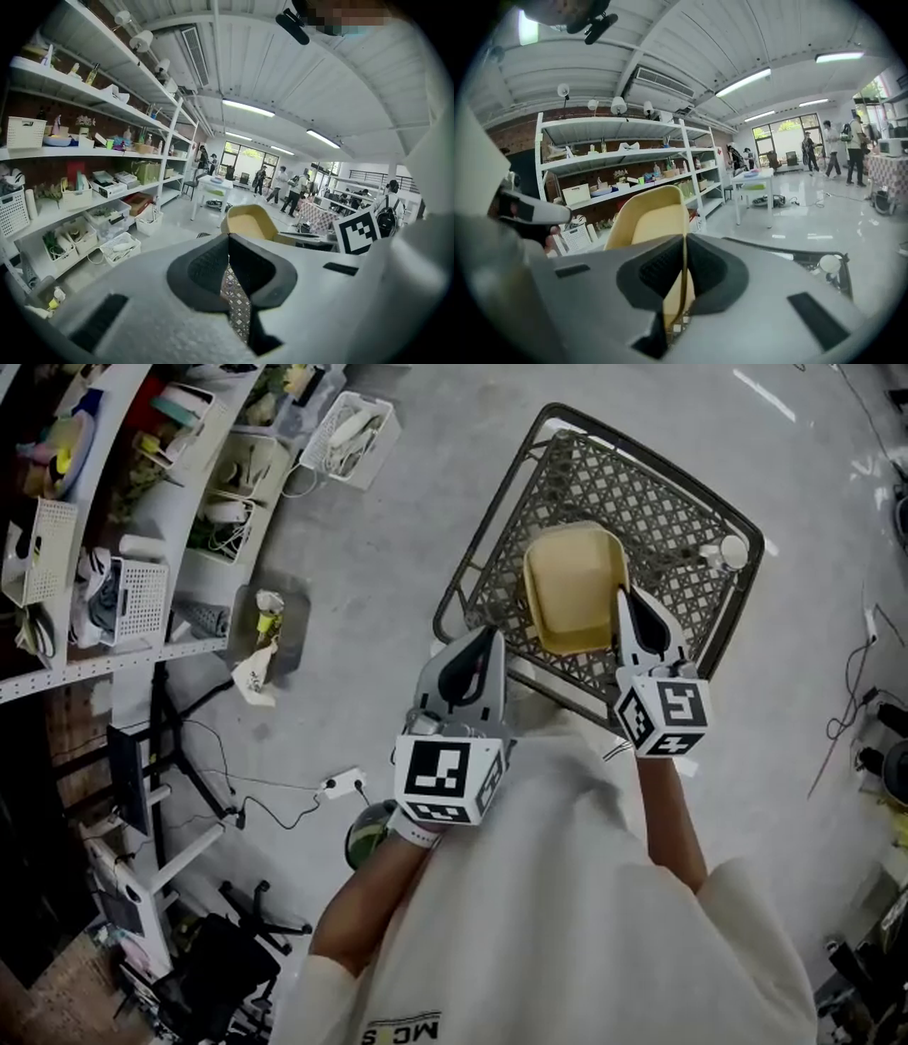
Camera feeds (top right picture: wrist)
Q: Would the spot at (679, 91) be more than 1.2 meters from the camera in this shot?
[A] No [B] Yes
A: B
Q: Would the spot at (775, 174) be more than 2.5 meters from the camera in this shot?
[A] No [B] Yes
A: B
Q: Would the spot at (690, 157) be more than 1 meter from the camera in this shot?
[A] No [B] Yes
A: B
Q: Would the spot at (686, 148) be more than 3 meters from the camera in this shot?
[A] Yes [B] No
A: B
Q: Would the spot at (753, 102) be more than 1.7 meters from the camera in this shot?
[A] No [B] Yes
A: B
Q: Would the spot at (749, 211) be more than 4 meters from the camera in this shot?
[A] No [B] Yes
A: A
